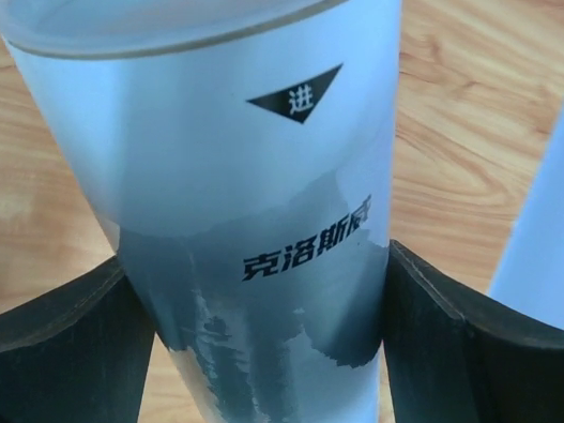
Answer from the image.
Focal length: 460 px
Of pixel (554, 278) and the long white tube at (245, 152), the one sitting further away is pixel (554, 278).
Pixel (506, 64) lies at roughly 319 mm from the camera.
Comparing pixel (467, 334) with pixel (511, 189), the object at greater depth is pixel (511, 189).
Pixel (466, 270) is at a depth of 367 mm.
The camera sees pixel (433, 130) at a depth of 308 mm.
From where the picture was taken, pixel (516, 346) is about 63 mm away.
